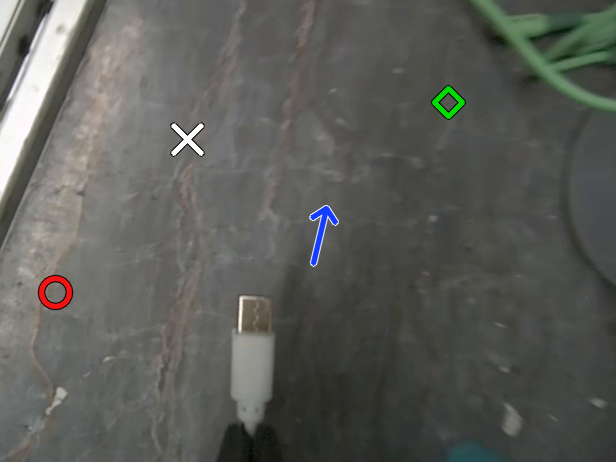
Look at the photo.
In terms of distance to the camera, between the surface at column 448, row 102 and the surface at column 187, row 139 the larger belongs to the surface at column 448, row 102.
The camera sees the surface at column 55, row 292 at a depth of 0.12 m.
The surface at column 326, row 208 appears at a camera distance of 0.14 m.
